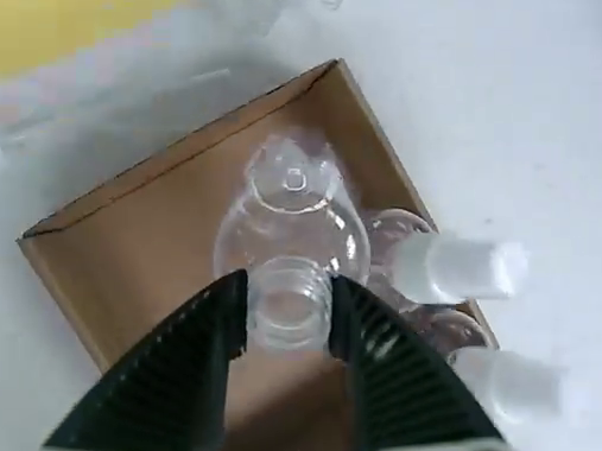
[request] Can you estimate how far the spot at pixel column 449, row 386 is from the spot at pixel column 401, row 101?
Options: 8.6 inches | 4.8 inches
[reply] 8.6 inches
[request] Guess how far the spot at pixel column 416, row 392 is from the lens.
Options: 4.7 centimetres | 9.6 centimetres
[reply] 9.6 centimetres
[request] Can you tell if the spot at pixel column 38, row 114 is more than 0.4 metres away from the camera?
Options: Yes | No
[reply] No
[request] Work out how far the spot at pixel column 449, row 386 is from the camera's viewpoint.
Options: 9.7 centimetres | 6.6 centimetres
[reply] 9.7 centimetres
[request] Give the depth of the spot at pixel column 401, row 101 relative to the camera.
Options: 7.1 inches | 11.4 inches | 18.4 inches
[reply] 11.4 inches
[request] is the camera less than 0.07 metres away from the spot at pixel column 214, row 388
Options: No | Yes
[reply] No
